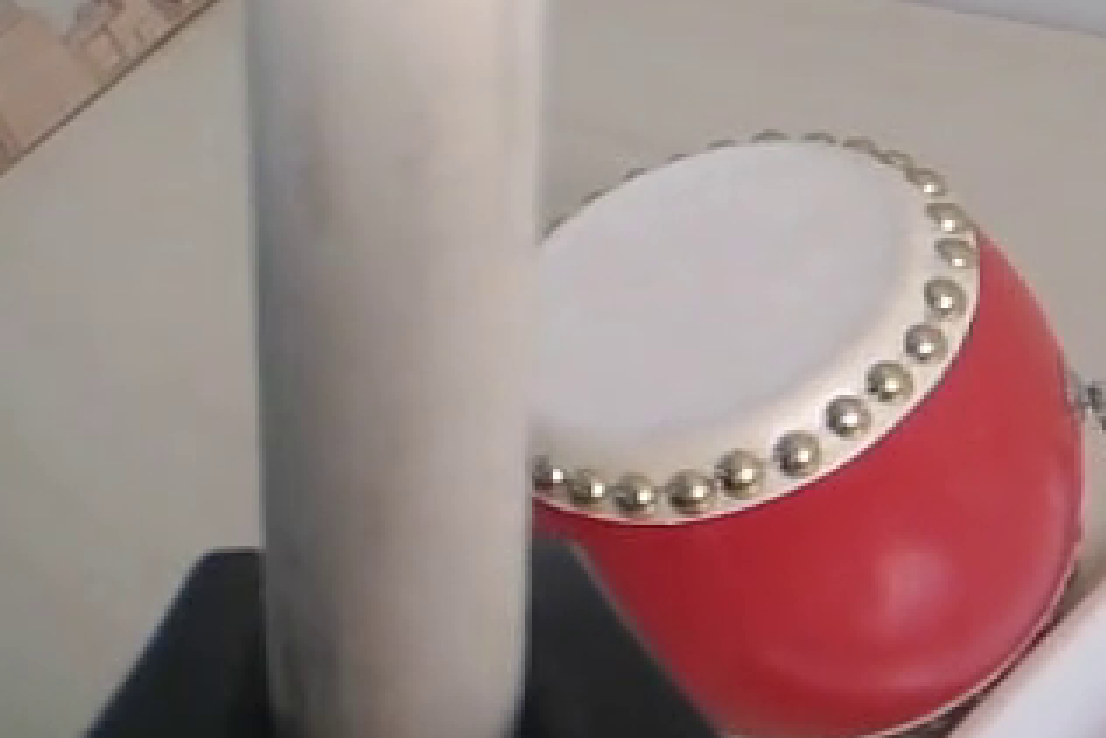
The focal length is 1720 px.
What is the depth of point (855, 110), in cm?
59.6
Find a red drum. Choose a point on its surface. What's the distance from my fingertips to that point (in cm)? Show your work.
Where the fingertips would meet: pixel (383, 683), depth ≈ 12.0 cm
Red drum: pixel (810, 424), depth ≈ 35.5 cm
Forward = object depth - fingertip depth = 35.5 - 12.0 = 23.5 cm
Right of the fingertips ≈ 9.1 cm
Down from the fingertips ≈ 1.3 cm
Straight-line distance = √(forward² + right² + down²) = √(23.5² + 9.1² + 1.3²) = 25.2 cm
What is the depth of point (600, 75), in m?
0.689
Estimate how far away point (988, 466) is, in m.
0.362
